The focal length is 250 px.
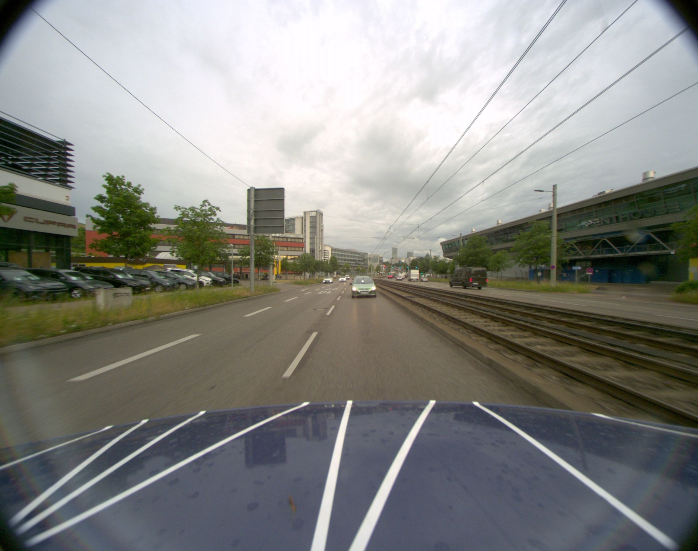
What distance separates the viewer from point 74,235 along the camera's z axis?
23118 millimetres

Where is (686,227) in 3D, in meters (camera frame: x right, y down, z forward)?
(22.69, -3.45, 16.58)

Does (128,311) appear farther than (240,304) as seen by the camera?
No

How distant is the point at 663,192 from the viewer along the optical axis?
3452 centimetres

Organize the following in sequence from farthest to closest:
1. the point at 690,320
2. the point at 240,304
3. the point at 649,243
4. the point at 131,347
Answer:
the point at 649,243
the point at 240,304
the point at 690,320
the point at 131,347

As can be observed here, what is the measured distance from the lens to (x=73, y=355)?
18.7 feet

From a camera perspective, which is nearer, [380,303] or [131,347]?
[131,347]

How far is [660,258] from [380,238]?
45653 millimetres

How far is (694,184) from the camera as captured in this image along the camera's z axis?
3153 centimetres

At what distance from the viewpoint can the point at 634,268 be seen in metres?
39.0

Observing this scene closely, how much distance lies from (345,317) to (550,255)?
3261 centimetres

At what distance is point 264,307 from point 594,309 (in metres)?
16.5

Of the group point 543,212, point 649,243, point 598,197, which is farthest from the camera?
point 543,212

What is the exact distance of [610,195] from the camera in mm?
40578

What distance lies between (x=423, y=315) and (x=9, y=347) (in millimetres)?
11229

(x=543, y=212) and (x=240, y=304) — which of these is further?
(x=543, y=212)

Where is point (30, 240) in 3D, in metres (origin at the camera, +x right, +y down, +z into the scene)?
(-26.51, -3.10, 20.30)

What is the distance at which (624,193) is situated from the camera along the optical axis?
38766 millimetres

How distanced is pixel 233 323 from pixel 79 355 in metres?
4.03

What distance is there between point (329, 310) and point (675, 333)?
1107 centimetres

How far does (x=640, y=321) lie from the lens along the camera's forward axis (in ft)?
28.0

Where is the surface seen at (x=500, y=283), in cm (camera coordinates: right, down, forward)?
(2195, 78, 3587)

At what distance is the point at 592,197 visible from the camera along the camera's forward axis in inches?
1714
